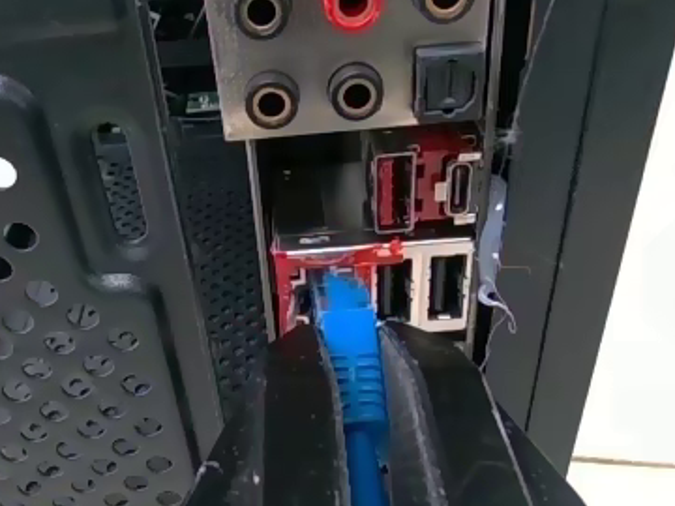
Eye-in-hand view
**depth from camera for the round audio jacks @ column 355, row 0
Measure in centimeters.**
10.6cm

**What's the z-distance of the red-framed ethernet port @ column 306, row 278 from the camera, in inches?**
4.8in

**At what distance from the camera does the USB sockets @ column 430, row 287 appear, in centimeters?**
13.3cm

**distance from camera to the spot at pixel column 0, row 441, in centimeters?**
13.5cm

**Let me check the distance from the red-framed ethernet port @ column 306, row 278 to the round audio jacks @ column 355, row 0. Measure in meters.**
0.043m

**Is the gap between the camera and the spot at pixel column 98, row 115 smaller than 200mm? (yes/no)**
Yes

